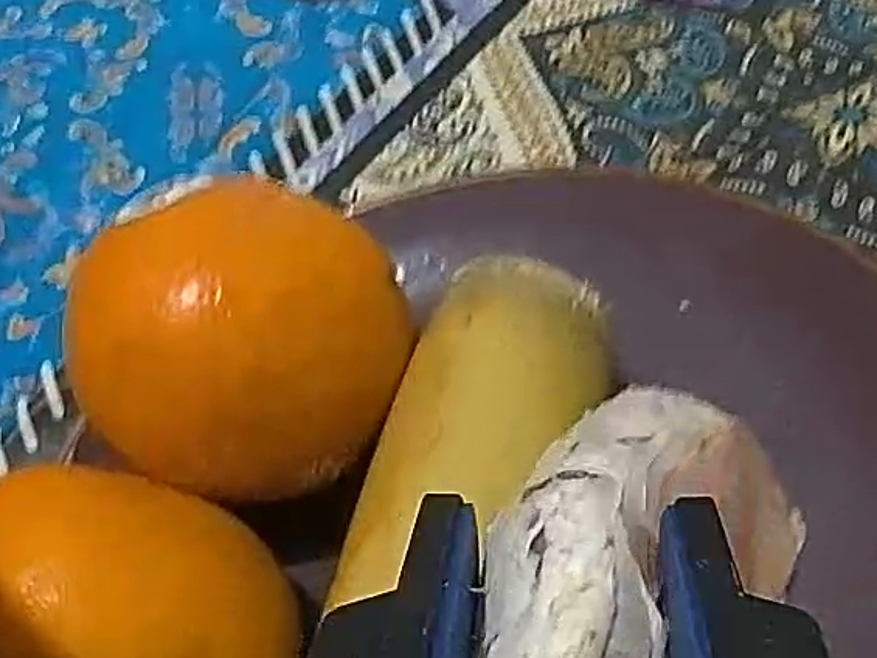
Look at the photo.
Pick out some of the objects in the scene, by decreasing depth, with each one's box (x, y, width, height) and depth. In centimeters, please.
- yellow banana: [326, 258, 284, 353]; 16.5 cm
- orange fruit: [64, 177, 352, 326]; 15.2 cm

